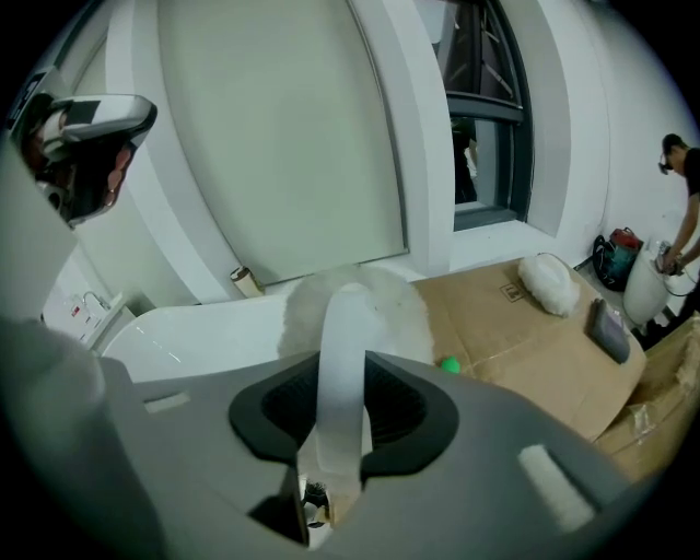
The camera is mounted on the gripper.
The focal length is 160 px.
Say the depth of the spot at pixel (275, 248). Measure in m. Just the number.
0.691
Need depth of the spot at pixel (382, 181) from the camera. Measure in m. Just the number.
0.551
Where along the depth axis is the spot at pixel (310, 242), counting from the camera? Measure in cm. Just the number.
68.1
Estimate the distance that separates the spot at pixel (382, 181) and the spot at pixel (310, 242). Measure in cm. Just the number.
37.7
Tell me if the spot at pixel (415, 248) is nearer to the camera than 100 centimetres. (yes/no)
Yes
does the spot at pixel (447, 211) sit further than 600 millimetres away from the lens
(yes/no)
No
